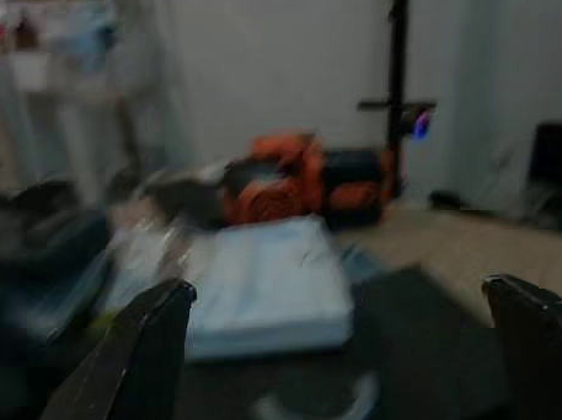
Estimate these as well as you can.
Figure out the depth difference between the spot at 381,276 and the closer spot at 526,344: 30.4 cm
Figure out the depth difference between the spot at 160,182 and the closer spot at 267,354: 39.5 cm
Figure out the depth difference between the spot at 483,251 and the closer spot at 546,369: 42.1 cm
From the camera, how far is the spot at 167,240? 48.2 cm
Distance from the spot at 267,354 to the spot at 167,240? 20.5 cm
